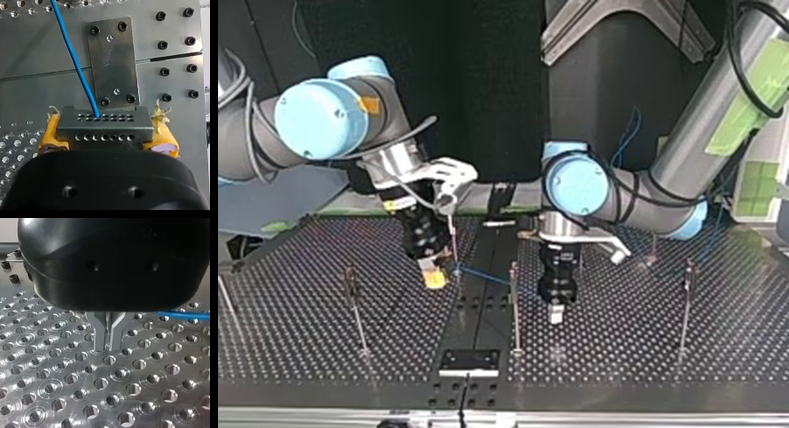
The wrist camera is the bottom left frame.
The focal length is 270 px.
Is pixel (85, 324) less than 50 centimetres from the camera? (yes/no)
yes
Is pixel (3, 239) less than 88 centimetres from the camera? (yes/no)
no
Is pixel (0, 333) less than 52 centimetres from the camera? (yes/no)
yes
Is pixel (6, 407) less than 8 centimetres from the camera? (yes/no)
no
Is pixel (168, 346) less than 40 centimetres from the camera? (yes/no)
yes
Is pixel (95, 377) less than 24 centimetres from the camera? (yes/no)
yes
